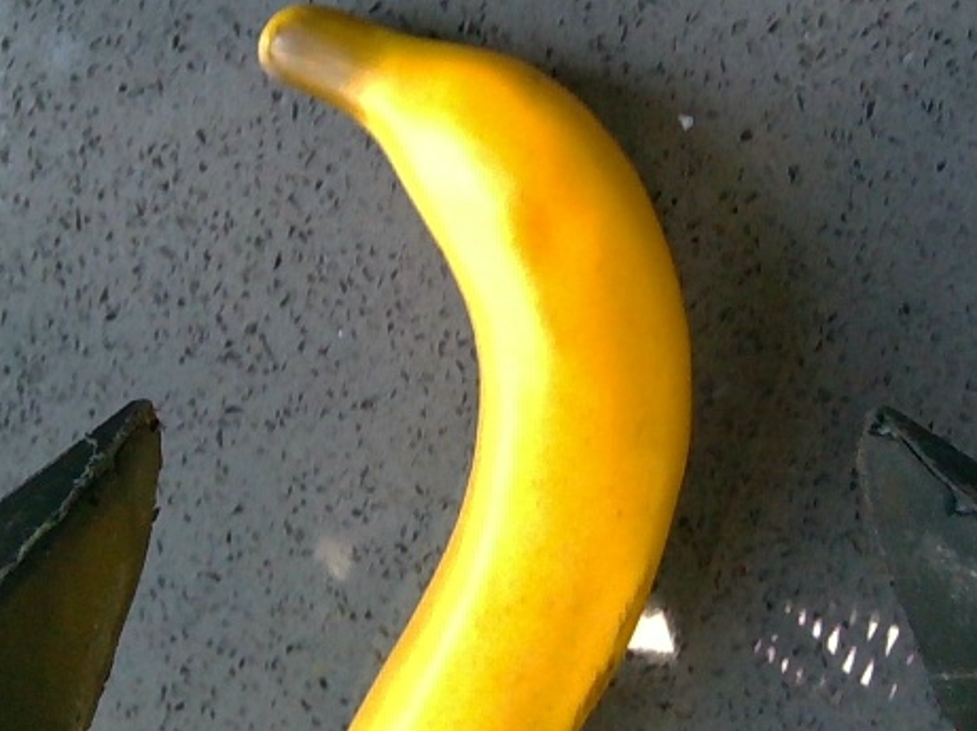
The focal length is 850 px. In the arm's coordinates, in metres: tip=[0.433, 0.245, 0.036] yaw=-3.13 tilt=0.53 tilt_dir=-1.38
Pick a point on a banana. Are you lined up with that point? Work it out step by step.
Banana: pixel (533, 204)
Going straight down, the gripper lands at: (513, 369)
Gap right in the image ≈ 0.002 m
Gap up in the image ≈ 0.029 m
Image right, in the arm's axes = (cos(yaw), sin(yaw)) = (cos(-3.13), sin(-3.13)) = (-1.000, -0.012)
Image up, in the arm's axes = (-sin(yaw), cos(yaw)) = (0.012, -1.000)
Move = gap right · image right + gap up · image up = 0.002 · (-1.000, -0.012) + 0.029 · (0.012, -1.000) = (-0.002, -0.029) m
Goal = tip + move = (0.433, 0.245) + (-0.002, -0.029) = (0.431, 0.216) m
Length of the move = √((-0.002)² + (-0.029)²) = 0.029 m
Lined up (within 0.02 m)? 0.029 ≥ 0.02, so no
